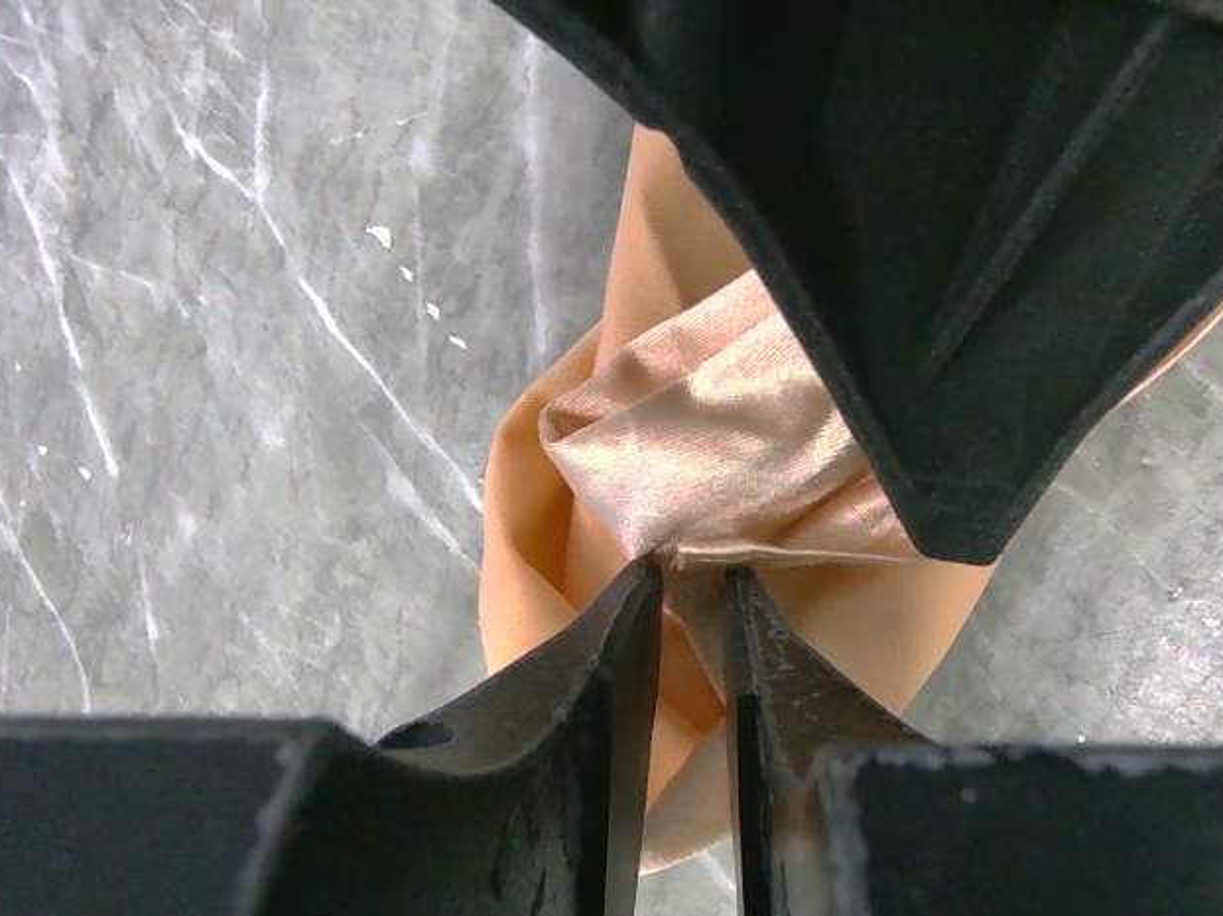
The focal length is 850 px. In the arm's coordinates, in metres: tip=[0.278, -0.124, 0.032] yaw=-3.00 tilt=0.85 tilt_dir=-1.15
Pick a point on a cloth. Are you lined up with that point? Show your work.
Cloth: at (672, 454)
Spot straight below the gripper: (689, 577)
Error right in the picture ≈ 0.003 m
Error up in the picture ≈ 0.023 m
Picture right, in the arm's axes = (cos(yaw), sin(yaw)) = (cos(-3.00), sin(-3.00)) = (-0.990, -0.141)
Picture up, in the arm's axes = (-sin(yaw), cos(yaw)) = (0.141, -0.990)
Move = error right · picture right + error up · picture up = 0.003 · (-0.990, -0.141) + 0.023 · (0.141, -0.990) = (0.000, -0.023) m
Goal = tip + move = (0.278, -0.124) + (0.000, -0.023) = (0.278, -0.147) m
Distance to move = √(0.000² + (-0.023)²) = 0.023 m
Lined up (within 0.02 m)? 0.023 ≥ 0.02, so no
